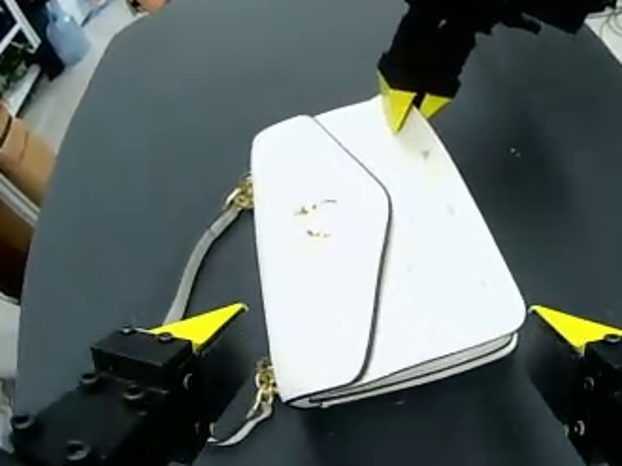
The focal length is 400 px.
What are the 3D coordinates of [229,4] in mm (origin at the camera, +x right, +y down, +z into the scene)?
(-149, -361, 568)

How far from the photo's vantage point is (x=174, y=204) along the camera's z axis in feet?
1.213

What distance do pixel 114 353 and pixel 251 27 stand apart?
1.709ft

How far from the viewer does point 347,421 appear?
23.2cm

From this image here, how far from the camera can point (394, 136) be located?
10.07 inches

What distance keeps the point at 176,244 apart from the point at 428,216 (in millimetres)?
226

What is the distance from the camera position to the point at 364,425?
227 millimetres

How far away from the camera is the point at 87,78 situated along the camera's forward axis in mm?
2621

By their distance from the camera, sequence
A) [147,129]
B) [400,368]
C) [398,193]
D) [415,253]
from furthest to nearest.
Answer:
[147,129] > [398,193] > [415,253] > [400,368]

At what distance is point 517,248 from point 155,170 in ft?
1.162

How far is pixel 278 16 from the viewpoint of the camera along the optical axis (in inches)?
19.49

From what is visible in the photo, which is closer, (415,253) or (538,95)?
(415,253)

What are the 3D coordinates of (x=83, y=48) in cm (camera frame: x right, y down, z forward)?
(-217.3, -154.3, 294.8)

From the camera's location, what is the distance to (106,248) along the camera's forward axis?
0.374 m

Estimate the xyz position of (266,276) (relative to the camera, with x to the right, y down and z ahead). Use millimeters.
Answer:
(-27, 26, 241)

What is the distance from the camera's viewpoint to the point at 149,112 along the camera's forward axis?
0.469m

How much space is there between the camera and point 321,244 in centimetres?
23.5

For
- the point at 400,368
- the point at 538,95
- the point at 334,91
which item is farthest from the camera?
the point at 334,91

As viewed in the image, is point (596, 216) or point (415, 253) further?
point (596, 216)

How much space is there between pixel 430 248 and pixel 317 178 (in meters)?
0.089

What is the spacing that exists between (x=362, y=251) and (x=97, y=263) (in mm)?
291

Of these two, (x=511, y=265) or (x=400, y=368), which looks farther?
(x=511, y=265)

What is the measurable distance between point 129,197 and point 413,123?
12.03 inches
